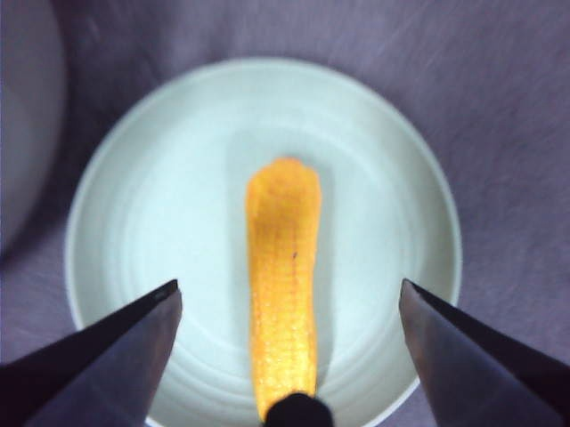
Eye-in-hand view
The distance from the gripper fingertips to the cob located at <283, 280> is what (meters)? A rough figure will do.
0.06
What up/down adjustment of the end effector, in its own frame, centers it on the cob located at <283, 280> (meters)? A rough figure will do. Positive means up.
-0.03
